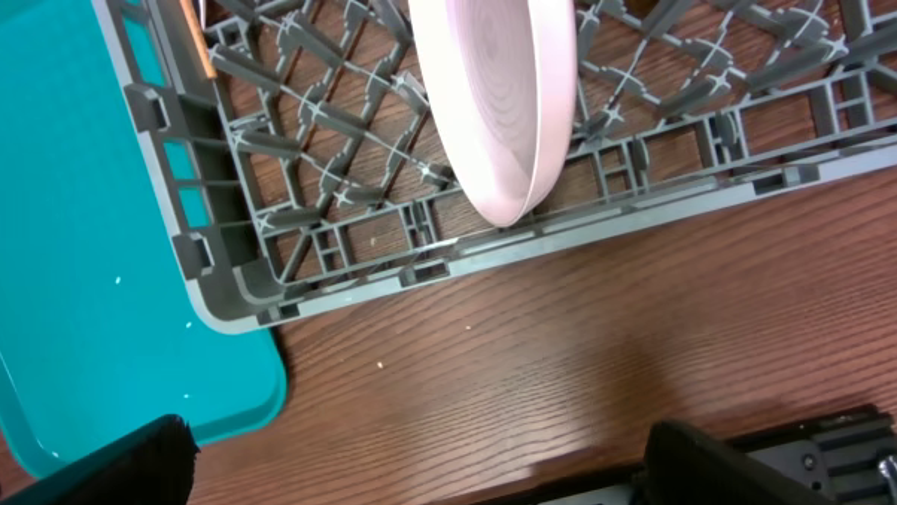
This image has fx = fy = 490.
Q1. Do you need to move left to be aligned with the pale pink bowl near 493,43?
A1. no

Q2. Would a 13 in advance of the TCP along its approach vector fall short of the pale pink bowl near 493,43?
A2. no

